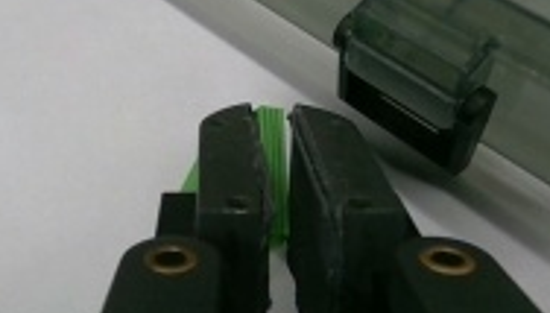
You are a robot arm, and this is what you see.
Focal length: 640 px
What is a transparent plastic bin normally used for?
It is used for storing things while keeping them visible.

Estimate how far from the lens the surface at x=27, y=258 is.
Around 12.1cm

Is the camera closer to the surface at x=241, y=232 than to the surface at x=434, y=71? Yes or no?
Yes

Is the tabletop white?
Yes, the surface is white or very light grey.

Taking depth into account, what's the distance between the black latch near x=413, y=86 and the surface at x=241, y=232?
Around 4.0cm

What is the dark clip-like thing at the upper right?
A latch on a clear container

